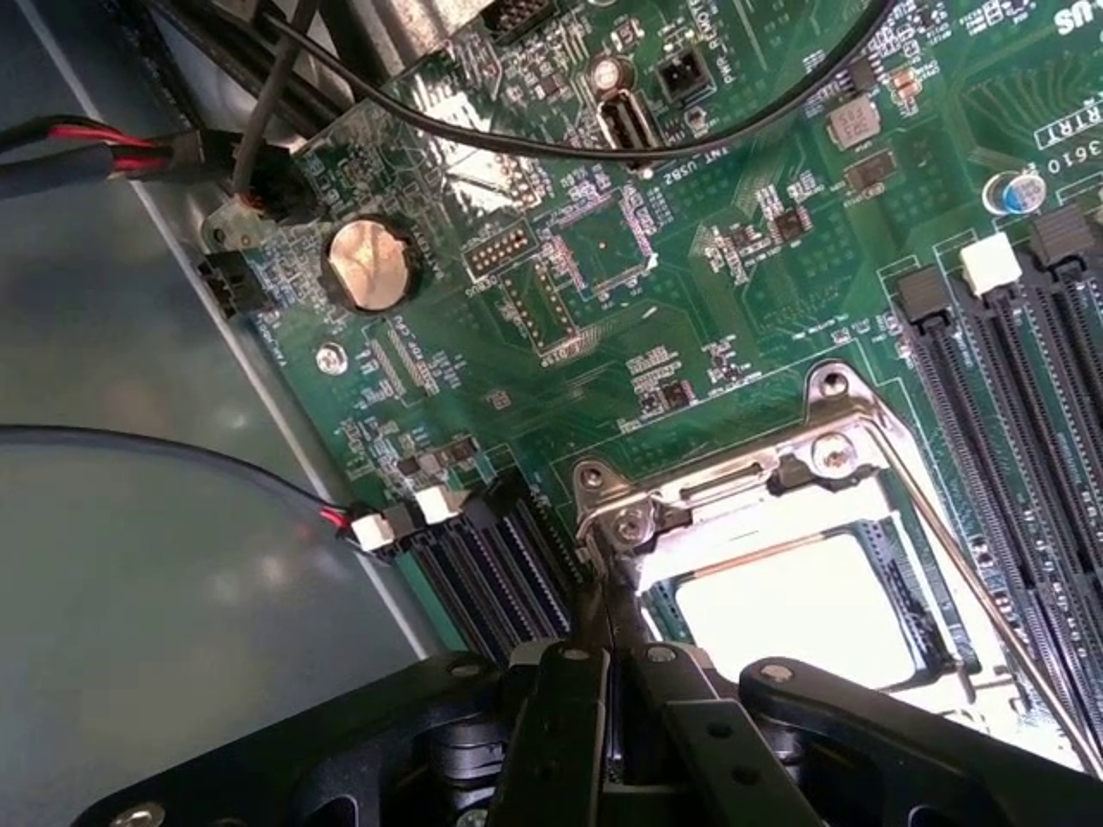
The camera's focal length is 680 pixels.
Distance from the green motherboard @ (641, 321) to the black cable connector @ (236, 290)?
9.7 cm
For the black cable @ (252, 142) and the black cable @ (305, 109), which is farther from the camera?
the black cable @ (305, 109)
